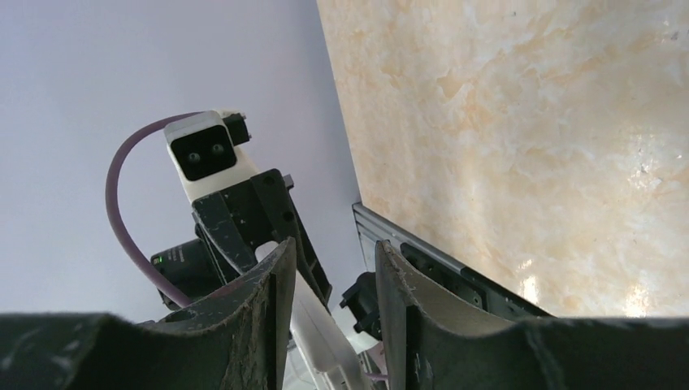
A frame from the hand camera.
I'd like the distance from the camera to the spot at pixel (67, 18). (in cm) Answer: The distance from the camera to the spot at pixel (67, 18) is 53 centimeters.
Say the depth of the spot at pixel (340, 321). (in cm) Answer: The spot at pixel (340, 321) is at a depth of 49 centimeters.
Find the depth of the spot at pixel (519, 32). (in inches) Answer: In this image, the depth of the spot at pixel (519, 32) is roughly 11 inches.
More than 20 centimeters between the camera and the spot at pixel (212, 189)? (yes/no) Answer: Yes.
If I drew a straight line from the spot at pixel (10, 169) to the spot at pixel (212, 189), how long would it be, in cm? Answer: The real-world distance between the spot at pixel (10, 169) and the spot at pixel (212, 189) is approximately 51 centimeters.
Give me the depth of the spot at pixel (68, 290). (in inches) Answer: The range from the camera to the spot at pixel (68, 290) is 24 inches.
